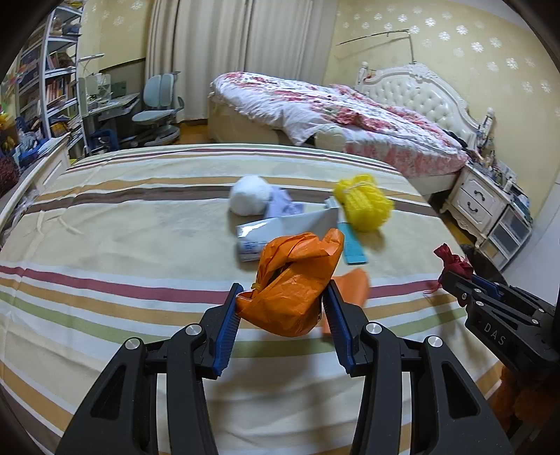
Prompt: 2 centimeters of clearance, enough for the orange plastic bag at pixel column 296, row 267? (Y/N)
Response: N

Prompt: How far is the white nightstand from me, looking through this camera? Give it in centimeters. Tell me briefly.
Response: It's roughly 136 centimeters from the lens.

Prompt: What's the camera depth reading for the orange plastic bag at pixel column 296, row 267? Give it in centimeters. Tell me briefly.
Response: Maybe 10 centimeters.

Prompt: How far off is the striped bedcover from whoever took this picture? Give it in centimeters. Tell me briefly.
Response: It's about 17 centimeters away.

